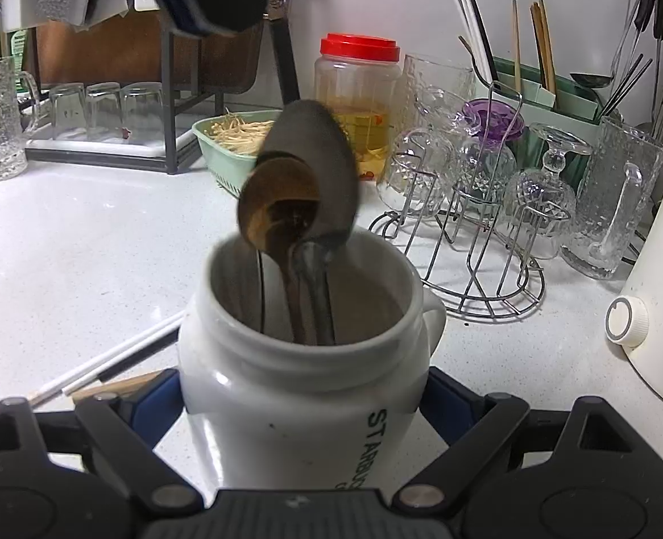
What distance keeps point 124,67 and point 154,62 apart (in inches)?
1.96

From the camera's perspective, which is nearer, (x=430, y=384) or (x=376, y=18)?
(x=430, y=384)

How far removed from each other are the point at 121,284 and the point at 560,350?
34.4 cm

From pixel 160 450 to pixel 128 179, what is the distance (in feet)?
1.136

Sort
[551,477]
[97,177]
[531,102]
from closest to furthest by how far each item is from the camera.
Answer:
[551,477], [531,102], [97,177]

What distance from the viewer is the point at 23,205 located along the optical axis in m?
0.369

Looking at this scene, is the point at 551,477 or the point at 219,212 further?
the point at 219,212

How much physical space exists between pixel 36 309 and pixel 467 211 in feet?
1.226

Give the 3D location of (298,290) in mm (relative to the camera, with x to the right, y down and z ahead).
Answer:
(-9, 6, 119)

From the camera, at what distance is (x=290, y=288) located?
4.63 inches

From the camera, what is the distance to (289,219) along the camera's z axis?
11.5 cm

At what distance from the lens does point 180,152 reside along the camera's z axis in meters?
0.461

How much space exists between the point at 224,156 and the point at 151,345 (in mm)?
192

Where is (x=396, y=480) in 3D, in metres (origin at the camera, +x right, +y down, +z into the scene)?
(0.032, 0.098, 0.178)

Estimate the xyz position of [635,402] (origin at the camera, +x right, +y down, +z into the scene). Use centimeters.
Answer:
(23.8, 10.1, 25.0)

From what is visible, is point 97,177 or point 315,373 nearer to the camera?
point 315,373

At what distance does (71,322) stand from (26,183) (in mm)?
291

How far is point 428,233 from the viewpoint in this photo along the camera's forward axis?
403 mm

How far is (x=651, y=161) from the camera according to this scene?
0.298 m

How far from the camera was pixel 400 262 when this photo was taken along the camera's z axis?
0.393ft

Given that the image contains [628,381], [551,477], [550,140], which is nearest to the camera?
[551,477]

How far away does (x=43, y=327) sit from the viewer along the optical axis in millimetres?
242

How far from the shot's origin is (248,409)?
0.091 meters
